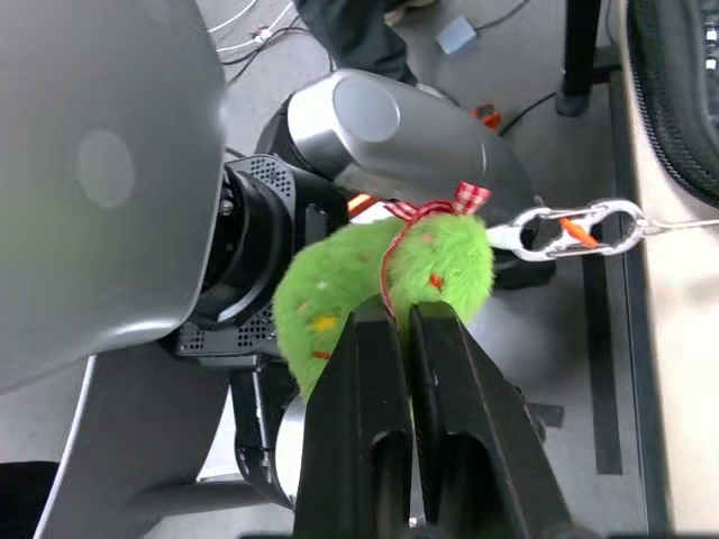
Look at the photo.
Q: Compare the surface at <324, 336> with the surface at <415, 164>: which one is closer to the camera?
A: The surface at <324, 336>.
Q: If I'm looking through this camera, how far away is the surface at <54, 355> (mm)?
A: 112mm.
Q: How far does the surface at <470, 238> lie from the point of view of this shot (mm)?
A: 107mm.
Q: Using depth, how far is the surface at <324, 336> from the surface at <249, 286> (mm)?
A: 85mm.
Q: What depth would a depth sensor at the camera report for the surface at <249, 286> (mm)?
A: 177mm.
